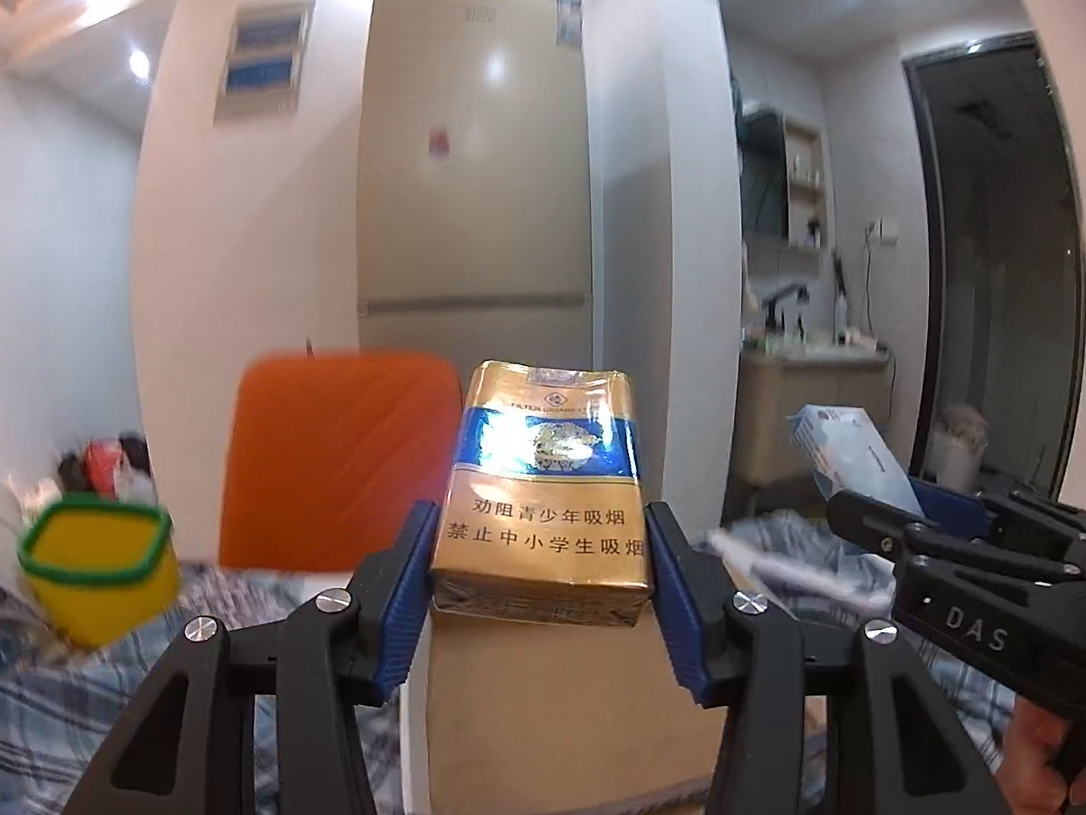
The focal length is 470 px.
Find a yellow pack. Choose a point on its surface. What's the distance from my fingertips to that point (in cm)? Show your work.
Where the fingertips would meet: pixel (534, 512), depth ~ 13.1 cm
Yellow pack: pixel (544, 536), depth ~ 10.3 cm
Ahead = object depth - fingertip depth = 10.3 - 13.1 = -2.8 cm
Right of the fingertips ~ 0.2 cm
Down from the fingertips ~ -0.2 cm
Total distance = sqrt(ahead**2 + right**2 + down**2) = sqrt((-2.8)**2 + 0.2**2 + (-0.2)**2) = 2.8 cm
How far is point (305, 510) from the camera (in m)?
0.57
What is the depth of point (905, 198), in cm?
140.9
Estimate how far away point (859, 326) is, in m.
1.76
